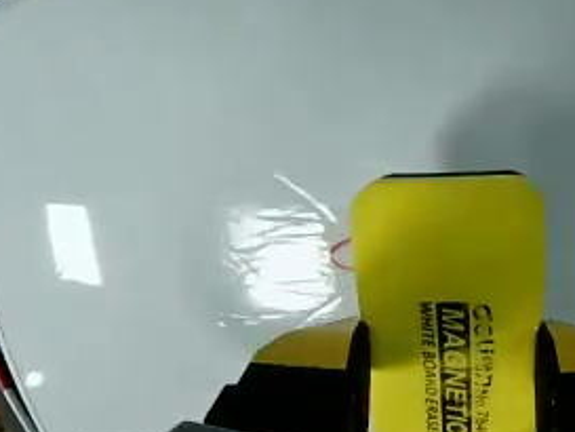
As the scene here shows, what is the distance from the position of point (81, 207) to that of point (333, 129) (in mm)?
168

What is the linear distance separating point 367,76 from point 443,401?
0.118 metres

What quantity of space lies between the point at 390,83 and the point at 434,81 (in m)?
0.017

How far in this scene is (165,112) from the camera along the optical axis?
20.7 cm

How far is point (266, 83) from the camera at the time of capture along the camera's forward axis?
0.592 ft

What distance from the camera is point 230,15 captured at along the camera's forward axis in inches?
7.14

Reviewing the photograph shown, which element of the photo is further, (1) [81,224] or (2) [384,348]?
(1) [81,224]

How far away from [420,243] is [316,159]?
8.2cm

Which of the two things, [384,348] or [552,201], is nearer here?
[384,348]

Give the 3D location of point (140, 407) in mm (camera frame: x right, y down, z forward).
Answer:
(-111, 130, 275)

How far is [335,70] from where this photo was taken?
16.6 centimetres

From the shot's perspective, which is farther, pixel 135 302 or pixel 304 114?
pixel 135 302

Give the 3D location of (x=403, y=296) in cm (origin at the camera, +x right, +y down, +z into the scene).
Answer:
(2.8, 2.0, 10.8)

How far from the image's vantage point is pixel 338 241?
18.2 cm

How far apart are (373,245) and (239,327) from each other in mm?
126

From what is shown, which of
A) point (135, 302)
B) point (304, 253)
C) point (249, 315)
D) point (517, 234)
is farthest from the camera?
point (135, 302)

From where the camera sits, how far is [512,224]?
93 mm

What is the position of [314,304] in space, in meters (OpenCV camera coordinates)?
(0.010, 0.039, 0.195)

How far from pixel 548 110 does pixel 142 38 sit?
19.1cm

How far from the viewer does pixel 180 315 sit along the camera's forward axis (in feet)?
0.760

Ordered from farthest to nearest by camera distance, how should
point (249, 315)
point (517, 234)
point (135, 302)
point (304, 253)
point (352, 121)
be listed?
point (135, 302), point (249, 315), point (304, 253), point (352, 121), point (517, 234)

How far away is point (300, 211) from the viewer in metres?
0.187

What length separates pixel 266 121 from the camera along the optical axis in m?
0.184
